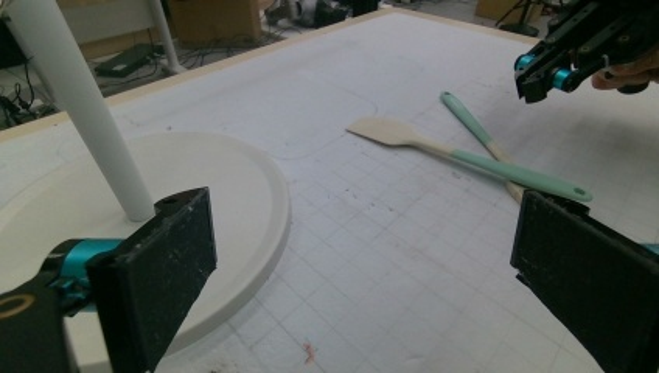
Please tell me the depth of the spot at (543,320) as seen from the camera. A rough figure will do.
approx. 19 cm
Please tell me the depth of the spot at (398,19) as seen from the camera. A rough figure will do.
approx. 63 cm
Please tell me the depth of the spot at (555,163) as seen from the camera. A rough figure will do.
approx. 30 cm
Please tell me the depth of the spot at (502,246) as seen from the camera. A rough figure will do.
approx. 23 cm
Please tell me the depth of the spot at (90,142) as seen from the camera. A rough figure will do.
approx. 19 cm
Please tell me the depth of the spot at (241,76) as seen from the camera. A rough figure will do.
approx. 44 cm
